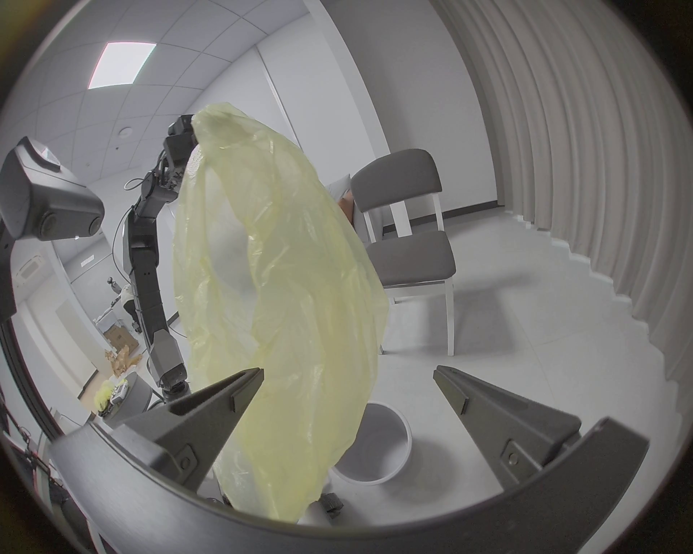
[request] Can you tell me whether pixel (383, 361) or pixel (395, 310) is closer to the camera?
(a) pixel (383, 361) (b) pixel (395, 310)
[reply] a
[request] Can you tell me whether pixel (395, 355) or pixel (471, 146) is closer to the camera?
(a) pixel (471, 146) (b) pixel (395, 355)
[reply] b
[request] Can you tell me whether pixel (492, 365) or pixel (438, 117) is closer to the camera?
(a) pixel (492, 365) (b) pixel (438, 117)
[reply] a
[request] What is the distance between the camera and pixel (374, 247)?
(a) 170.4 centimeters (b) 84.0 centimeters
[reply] b
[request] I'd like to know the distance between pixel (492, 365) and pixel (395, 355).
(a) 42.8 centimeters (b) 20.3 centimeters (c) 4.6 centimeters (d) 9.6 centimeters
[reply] a
